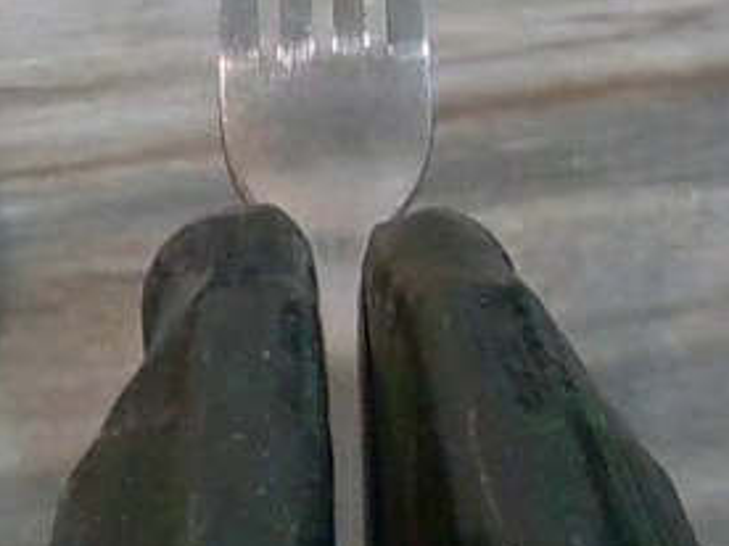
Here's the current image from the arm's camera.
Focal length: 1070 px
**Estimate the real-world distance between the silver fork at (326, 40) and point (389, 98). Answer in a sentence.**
I'd say 12 mm.

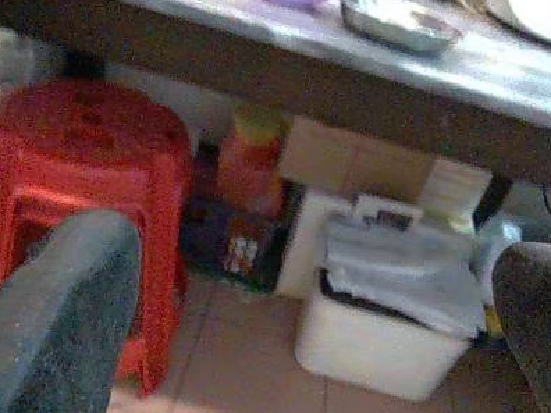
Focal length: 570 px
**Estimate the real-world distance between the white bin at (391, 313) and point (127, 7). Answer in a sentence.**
I'd say 693 mm.

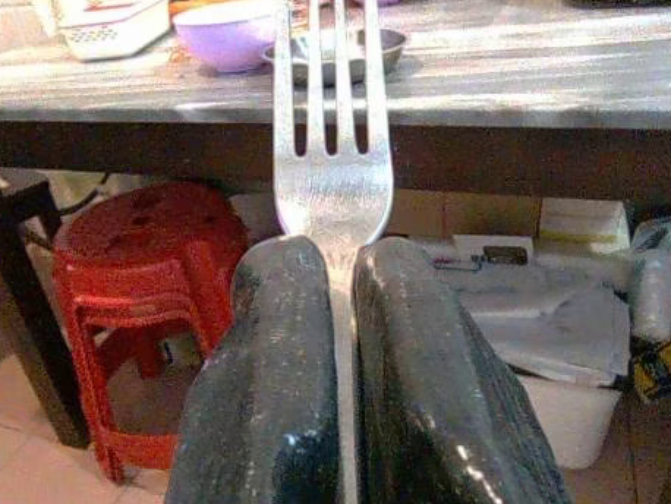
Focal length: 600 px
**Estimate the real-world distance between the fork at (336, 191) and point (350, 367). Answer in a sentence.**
I'd say 46 mm.

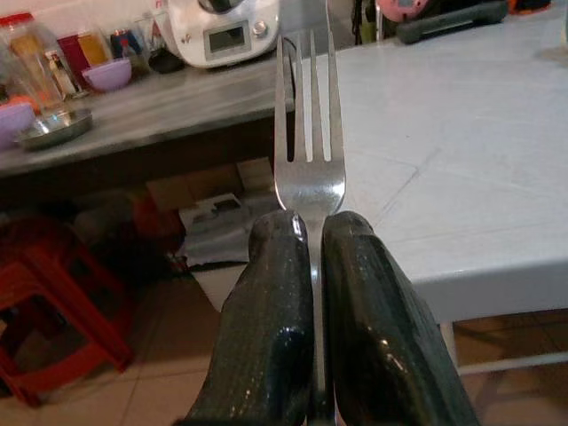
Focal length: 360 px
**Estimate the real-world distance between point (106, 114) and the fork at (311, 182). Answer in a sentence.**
I'd say 816 mm.

